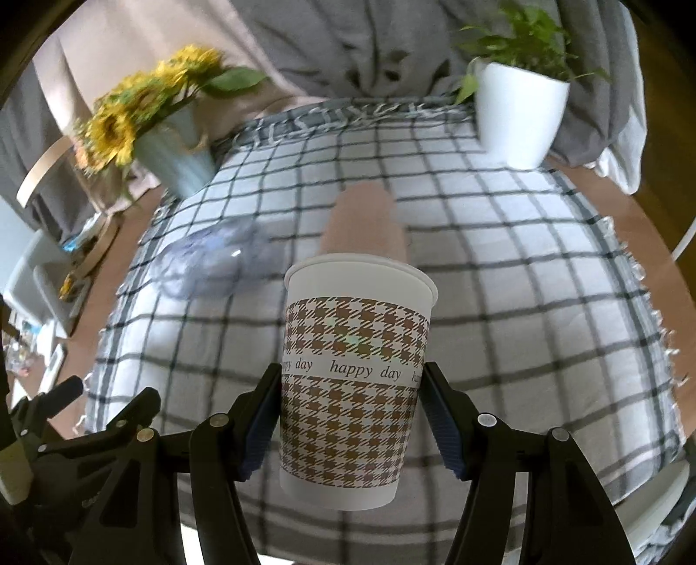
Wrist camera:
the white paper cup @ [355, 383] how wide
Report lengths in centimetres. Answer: 5.3 centimeters.
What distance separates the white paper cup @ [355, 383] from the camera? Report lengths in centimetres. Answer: 8.6 centimeters.
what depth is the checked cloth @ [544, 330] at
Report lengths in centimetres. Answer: 18.3 centimeters.
